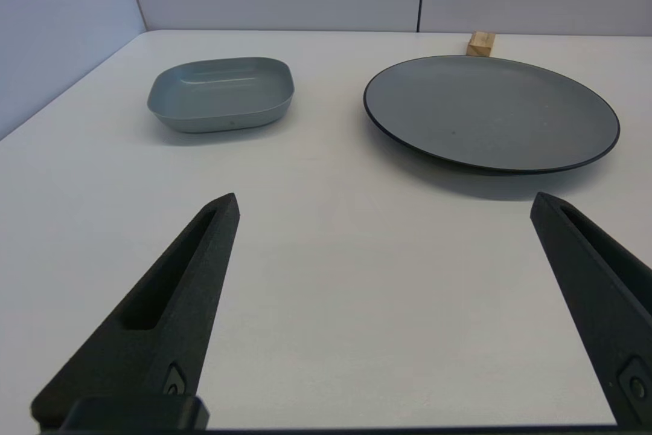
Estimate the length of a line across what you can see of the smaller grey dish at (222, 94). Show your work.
Real span ≈ 13.6 cm
Edges: (147, 102), (293, 87)
Apparent span = sqrt((293 - 147)^2 + (102 - 87)^2) = 147 px
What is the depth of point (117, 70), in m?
0.456
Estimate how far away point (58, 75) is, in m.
0.408
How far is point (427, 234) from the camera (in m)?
0.262
